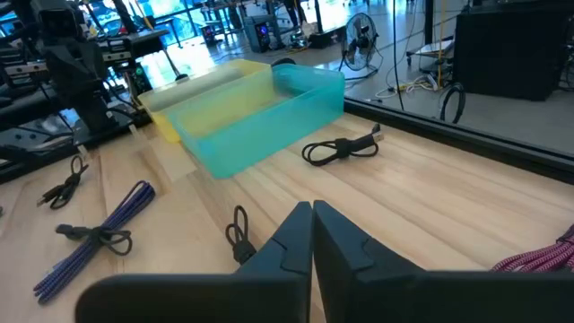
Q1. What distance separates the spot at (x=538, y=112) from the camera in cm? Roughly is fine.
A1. 180

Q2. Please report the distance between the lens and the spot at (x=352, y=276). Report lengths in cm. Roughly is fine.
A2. 6

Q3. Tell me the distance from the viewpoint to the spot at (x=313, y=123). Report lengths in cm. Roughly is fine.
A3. 44

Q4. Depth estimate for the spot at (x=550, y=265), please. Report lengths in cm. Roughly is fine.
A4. 20

